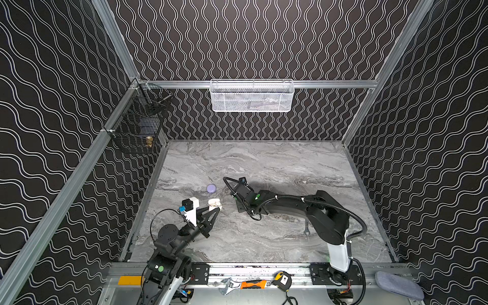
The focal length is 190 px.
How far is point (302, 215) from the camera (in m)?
0.537
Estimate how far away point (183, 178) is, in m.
1.052
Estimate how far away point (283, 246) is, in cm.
83.4
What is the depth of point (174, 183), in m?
1.033
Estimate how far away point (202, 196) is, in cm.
98.6
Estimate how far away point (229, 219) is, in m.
0.906
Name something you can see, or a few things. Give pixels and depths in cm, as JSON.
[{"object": "purple earbud charging case", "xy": [211, 188], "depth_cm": 100.4}, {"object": "yellow black tape measure", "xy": [282, 280], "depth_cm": 72.2}, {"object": "black wire basket", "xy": [137, 127], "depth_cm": 95.6}, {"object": "adjustable wrench orange handle", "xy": [231, 285], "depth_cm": 73.4}, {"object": "white wire mesh basket", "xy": [230, 95], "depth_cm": 103.9}, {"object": "grey cloth pad", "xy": [400, 285], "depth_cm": 71.3}]
